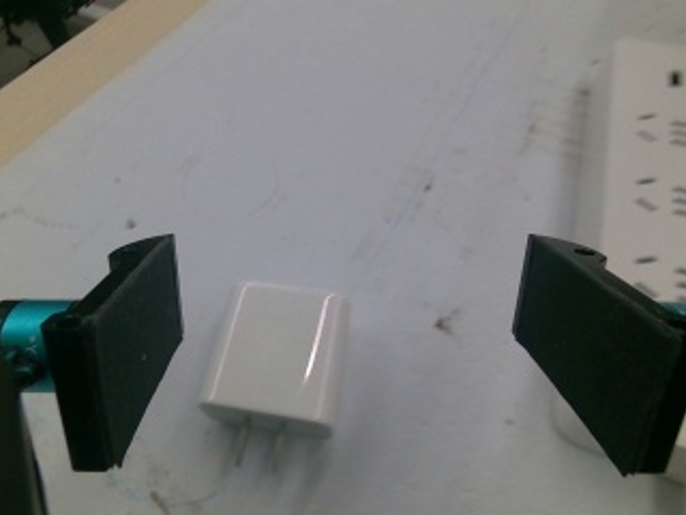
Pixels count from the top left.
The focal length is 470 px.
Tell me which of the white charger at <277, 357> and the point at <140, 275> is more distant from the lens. The white charger at <277, 357>
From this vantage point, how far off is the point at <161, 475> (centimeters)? About 16.3 cm
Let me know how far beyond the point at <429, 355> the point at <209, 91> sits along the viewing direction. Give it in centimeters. About 8.9 cm
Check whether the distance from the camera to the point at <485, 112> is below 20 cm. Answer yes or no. No
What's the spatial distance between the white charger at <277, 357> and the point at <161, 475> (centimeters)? About 6.1 cm
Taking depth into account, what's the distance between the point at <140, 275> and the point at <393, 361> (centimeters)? About 12.7 cm
